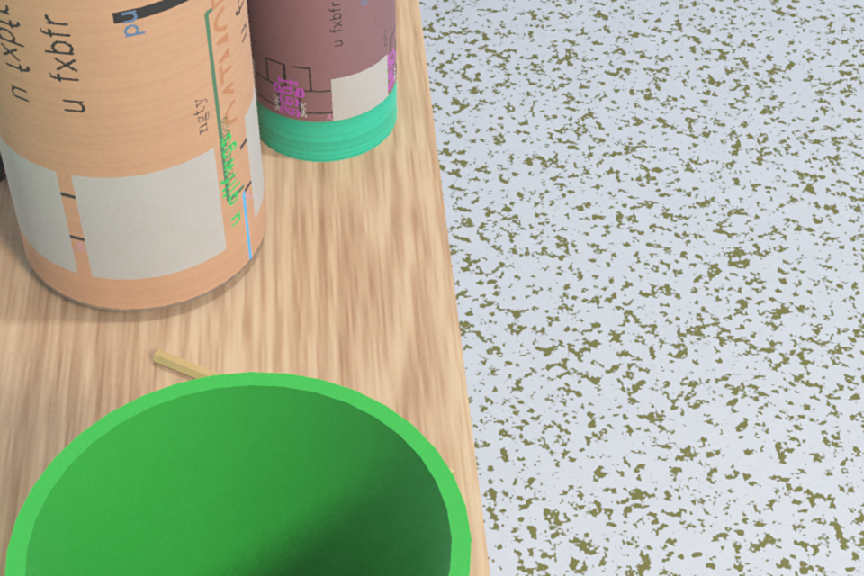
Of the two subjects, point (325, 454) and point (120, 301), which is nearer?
point (325, 454)

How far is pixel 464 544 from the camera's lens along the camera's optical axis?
0.245 m

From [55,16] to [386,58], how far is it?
123mm

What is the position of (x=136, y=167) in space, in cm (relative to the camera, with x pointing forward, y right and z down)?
(38.4, -7.1, -2.9)

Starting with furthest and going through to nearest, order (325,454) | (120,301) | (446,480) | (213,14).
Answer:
(120,301), (213,14), (325,454), (446,480)

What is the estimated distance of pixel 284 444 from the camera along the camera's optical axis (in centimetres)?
27.6

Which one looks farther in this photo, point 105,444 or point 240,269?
point 240,269

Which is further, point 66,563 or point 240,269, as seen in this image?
point 240,269

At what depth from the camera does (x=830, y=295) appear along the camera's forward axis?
164.7 centimetres

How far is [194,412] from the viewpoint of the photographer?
269 millimetres

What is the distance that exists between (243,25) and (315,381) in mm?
146

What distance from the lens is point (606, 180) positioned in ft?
5.813

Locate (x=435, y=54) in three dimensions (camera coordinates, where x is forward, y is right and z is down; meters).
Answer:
(1.932, 0.004, -0.280)

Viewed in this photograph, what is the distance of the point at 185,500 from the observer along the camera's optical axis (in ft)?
0.919

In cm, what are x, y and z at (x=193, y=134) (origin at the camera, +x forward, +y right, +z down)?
(38.6, -5.7, -3.7)

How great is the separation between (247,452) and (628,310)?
4.506ft

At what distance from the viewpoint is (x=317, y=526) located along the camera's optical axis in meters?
0.287

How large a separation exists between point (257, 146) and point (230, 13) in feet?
0.161

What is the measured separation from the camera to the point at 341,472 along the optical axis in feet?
0.905

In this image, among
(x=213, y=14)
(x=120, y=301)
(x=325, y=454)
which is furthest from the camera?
(x=120, y=301)

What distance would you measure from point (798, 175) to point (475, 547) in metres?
1.472

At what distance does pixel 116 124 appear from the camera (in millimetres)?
374

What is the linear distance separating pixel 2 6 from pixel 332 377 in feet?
0.398
